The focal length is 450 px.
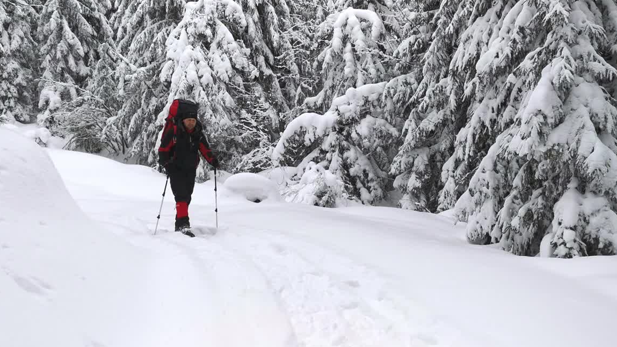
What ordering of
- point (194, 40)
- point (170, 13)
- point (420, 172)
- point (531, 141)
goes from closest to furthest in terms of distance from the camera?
1. point (531, 141)
2. point (420, 172)
3. point (194, 40)
4. point (170, 13)

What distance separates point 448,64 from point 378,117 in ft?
8.26

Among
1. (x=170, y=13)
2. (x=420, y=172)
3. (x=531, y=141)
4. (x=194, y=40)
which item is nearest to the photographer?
(x=531, y=141)

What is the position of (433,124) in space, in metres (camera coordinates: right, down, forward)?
(2.99, -1.16, 10.76)

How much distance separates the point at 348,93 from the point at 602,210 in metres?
7.41

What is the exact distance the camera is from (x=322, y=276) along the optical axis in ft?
15.0

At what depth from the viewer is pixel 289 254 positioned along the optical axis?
5.31 meters

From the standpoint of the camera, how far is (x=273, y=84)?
17614 mm

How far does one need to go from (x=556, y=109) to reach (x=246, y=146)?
1220 cm

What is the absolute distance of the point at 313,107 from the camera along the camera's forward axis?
1506 centimetres

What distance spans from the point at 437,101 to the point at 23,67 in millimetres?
26480

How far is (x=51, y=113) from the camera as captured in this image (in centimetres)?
2305

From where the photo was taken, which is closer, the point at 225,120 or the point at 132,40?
the point at 225,120

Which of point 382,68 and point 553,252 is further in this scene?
point 382,68

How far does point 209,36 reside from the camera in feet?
47.9

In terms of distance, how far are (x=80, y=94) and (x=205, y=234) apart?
73.0 feet

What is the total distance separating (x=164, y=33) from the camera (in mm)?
16528

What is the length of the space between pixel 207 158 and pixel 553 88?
497 centimetres

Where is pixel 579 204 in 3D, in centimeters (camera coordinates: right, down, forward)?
(320, 37, 531)

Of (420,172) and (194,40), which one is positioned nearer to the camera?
(420,172)

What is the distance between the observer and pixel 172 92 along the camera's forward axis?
1436 cm

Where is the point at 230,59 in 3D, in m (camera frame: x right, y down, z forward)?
(-2.68, -3.90, 15.35)

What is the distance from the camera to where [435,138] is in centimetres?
1177
